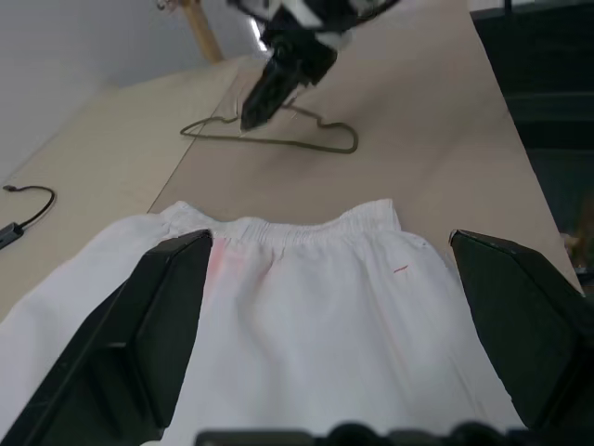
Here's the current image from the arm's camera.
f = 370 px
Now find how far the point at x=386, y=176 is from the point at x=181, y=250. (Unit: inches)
10.8 inches
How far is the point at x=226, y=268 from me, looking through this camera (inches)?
11.4 inches
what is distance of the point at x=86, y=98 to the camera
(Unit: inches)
30.1 inches
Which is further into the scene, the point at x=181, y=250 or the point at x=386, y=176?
the point at x=386, y=176
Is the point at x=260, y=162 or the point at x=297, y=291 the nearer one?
the point at x=297, y=291
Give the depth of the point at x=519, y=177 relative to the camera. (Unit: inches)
11.2 inches
